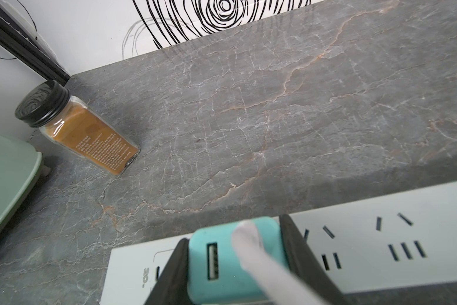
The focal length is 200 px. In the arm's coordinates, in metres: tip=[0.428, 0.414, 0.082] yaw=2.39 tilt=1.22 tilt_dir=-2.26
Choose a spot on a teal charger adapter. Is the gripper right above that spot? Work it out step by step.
Teal charger adapter: pixel (219, 269)
Spot straight below the gripper: (237, 253)
Error right in the image ≈ -0.003 m
Error up in the image ≈ -0.011 m
Image right, in the arm's axes = (cos(yaw), sin(yaw)) = (cos(2.39), sin(2.39)) = (-0.731, 0.683)
Image up, in the arm's axes = (-sin(yaw), cos(yaw)) = (-0.683, -0.731)
Move = error right × image right + error up × image up = -0.003 × (-0.731, 0.683) + (-0.011) × (-0.683, -0.731) = (0.010, 0.006) m
New position = tip + move = (0.428, 0.414) + (0.010, 0.006) = (0.438, 0.420) m
Distance to move = √(0.010² + 0.006²) = 0.012 m
Lined up (within 0.02 m)? 0.012 < 0.02, so yes
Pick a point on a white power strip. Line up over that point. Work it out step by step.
White power strip: pixel (415, 240)
Spot straight below the gripper: (237, 253)
Error right in the image ≈ 0.095 m
Error up in the image ≈ 0.010 m
Image right, in the arm's axes = (cos(yaw), sin(yaw)) = (cos(2.39), sin(2.39)) = (-0.731, 0.683)
Image up, in the arm's axes = (-sin(yaw), cos(yaw)) = (-0.683, -0.731)
Move = error right × image right + error up × image up = 0.095 × (-0.731, 0.683) + 0.010 × (-0.683, -0.731) = (-0.076, 0.058) m
New position = tip + move = (0.428, 0.414) + (-0.076, 0.058) = (0.352, 0.472) m
Distance to move = √((-0.076)² + 0.058²) = 0.096 m
Lined up already (within 0.02 m)? 0.096 ≥ 0.02, so no
